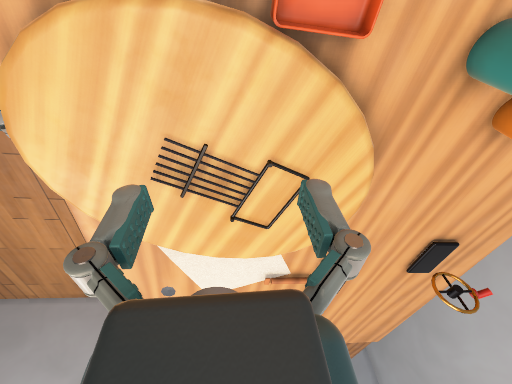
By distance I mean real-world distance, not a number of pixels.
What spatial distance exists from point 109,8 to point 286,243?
419 millimetres

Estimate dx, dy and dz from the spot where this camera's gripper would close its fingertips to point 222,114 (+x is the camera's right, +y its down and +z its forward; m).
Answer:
(-0.026, -0.094, 0.181)

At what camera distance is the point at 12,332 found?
179.4cm

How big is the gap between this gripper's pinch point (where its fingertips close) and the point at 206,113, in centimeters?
20.8

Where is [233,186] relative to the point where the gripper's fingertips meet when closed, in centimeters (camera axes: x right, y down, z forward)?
(-2.0, -0.9, 25.8)

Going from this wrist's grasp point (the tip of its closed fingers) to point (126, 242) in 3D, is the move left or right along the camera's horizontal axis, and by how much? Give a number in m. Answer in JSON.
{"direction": "left", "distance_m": 0.033}

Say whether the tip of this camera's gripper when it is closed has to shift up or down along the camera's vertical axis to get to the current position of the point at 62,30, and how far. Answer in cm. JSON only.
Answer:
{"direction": "up", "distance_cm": 15.3}

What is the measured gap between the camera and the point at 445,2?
11.09 inches

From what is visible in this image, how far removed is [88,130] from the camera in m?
0.300

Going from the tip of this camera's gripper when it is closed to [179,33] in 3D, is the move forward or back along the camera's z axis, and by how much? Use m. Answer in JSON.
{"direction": "forward", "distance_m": 0.124}

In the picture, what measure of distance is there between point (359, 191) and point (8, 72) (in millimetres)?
465

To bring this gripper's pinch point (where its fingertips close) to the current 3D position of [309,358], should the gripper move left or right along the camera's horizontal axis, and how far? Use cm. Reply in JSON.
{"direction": "right", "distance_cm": 2.1}

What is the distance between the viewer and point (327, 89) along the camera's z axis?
0.955 feet

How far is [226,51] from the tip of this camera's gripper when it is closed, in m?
0.201

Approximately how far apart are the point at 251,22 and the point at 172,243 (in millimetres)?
367

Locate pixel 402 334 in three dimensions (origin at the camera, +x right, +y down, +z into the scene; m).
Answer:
(0.966, 0.940, 1.636)

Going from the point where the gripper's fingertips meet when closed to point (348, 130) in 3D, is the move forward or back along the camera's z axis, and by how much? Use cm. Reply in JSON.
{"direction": "forward", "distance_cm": 21.0}

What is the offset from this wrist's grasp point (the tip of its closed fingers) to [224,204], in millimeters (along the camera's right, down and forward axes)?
(-37, 20, 281)

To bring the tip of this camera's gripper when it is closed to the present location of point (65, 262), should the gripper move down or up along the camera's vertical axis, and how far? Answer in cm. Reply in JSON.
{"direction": "down", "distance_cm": 2.2}

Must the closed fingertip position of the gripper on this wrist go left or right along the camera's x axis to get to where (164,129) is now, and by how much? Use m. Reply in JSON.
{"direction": "left", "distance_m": 0.099}
